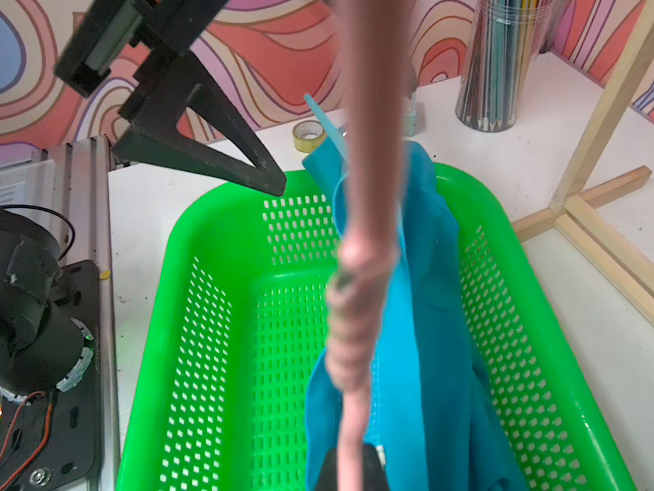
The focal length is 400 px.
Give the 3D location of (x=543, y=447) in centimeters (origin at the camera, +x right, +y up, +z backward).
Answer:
(13.8, -11.9, -24.4)

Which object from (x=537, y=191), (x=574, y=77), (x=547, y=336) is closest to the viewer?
(x=547, y=336)

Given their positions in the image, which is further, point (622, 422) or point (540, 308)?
point (622, 422)

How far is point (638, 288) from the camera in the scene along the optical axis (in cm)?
35.0

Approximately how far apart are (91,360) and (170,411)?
0.151 meters

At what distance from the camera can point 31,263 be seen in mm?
277

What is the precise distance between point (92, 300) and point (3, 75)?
0.277 meters

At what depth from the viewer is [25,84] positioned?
48.5cm

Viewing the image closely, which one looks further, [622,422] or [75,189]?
[75,189]

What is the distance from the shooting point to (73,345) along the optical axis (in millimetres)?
341

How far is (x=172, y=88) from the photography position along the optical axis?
188 millimetres

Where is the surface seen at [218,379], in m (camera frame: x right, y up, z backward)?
(-0.083, -0.097, -0.319)

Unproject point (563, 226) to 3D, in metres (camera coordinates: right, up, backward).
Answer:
(0.253, 0.019, -0.407)

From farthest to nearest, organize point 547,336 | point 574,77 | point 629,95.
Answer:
point 574,77, point 629,95, point 547,336

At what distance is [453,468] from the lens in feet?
0.752

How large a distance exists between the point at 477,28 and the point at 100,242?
1.582 feet

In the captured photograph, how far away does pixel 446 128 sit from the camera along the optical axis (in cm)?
53.7

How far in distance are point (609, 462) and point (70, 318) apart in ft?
1.360

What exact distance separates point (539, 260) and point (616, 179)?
5.74 inches

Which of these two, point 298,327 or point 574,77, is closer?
point 298,327

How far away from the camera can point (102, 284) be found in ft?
1.353

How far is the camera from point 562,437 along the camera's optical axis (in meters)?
0.230

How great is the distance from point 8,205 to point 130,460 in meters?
0.384
